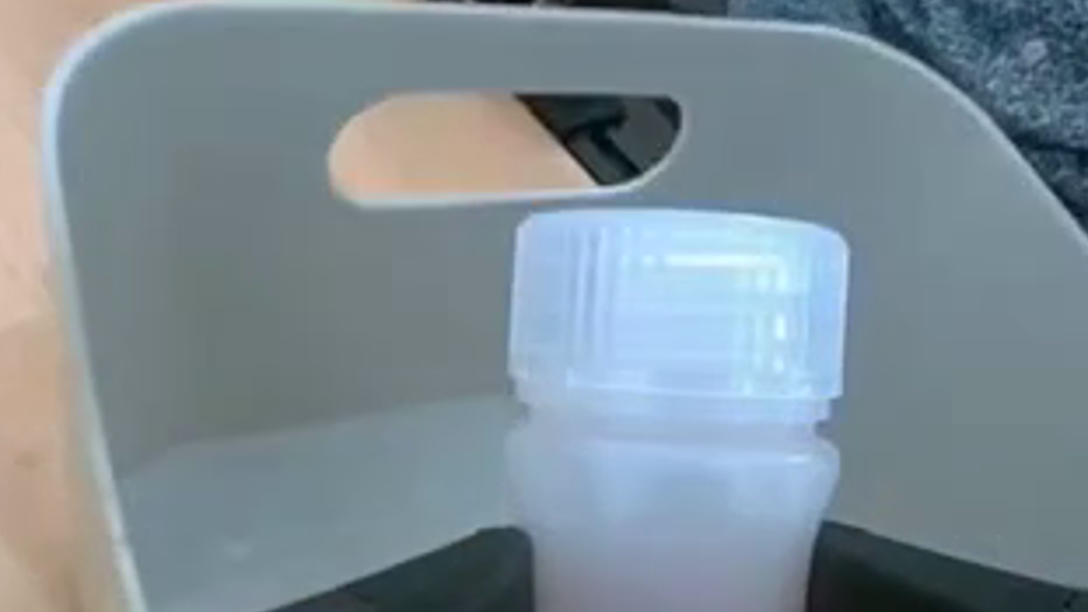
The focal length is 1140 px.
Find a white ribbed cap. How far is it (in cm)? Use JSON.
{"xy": [680, 306], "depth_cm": 9.2}
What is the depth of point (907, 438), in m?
0.172
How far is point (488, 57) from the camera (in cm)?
14.7
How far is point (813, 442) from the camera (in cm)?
9.5
